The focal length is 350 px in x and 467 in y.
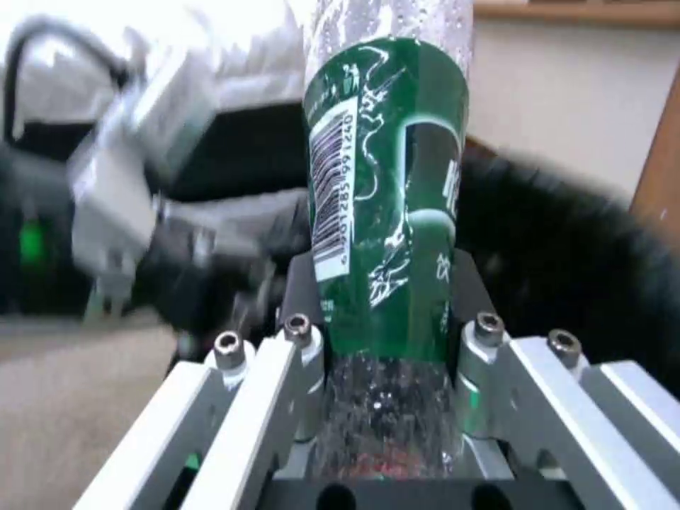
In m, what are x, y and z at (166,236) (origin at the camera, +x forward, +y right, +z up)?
(0.147, -0.075, 0.006)

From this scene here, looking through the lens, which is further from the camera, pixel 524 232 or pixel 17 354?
pixel 17 354

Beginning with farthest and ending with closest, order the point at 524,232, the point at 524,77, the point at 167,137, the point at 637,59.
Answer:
the point at 524,77
the point at 637,59
the point at 524,232
the point at 167,137

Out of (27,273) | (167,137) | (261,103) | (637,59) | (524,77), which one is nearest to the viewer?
(27,273)

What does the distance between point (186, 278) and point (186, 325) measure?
0.65 inches

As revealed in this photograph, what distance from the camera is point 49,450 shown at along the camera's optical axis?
51.3cm

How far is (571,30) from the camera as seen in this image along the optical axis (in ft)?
1.362

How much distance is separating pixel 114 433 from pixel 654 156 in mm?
761

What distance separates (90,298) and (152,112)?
6.4 cm

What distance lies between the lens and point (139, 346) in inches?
26.13

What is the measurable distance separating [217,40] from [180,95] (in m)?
0.460

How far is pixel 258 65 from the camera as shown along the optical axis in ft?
1.898

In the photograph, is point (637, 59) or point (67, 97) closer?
point (637, 59)

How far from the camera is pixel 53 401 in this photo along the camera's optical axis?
574 millimetres

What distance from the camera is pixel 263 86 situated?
600mm

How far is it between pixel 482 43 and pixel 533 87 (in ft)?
0.399

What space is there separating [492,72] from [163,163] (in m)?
0.540

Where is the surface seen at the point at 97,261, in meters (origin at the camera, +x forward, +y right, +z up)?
(0.135, -0.096, -0.001)

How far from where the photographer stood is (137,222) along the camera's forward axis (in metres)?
0.140

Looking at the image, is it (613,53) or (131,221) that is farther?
(613,53)

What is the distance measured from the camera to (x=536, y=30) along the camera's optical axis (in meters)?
0.460

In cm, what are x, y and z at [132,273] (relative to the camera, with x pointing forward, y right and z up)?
(14.1, -8.6, -0.6)

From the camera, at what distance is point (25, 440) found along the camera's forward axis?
525mm
